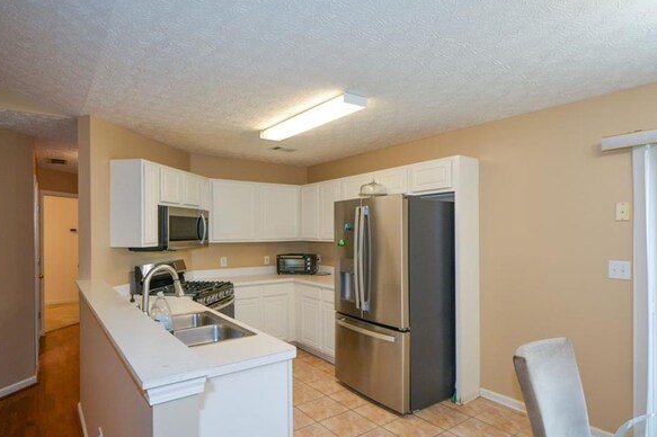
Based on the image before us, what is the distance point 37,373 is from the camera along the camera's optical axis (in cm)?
385

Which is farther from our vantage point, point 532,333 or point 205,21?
point 532,333

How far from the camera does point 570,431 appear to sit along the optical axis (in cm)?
159

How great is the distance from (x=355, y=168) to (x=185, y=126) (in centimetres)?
207

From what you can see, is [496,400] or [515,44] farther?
[496,400]

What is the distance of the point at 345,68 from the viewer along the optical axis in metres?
2.15

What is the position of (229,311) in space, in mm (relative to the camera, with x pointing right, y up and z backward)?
(-989, -930, -3835)

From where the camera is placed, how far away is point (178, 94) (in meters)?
2.54

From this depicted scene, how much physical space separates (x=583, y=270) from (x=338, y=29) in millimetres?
2302

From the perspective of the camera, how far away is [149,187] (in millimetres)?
3194

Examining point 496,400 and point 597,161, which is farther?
point 496,400

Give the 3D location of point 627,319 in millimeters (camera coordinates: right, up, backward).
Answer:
(1925, -651, -2455)

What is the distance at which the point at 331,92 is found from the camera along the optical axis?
253cm

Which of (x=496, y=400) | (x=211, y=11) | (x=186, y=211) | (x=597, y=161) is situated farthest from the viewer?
(x=186, y=211)

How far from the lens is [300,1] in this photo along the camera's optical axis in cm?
153

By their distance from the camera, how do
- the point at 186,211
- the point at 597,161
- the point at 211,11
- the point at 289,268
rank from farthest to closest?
1. the point at 289,268
2. the point at 186,211
3. the point at 597,161
4. the point at 211,11

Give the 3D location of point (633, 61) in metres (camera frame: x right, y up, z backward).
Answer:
(1.65, 0.85, -2.09)

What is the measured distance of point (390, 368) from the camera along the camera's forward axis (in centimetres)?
301

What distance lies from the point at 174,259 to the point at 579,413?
3697mm

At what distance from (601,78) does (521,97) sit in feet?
1.51

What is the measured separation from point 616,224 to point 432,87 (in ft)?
4.96

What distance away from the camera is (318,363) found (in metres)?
4.14

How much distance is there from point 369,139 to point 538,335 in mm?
2264
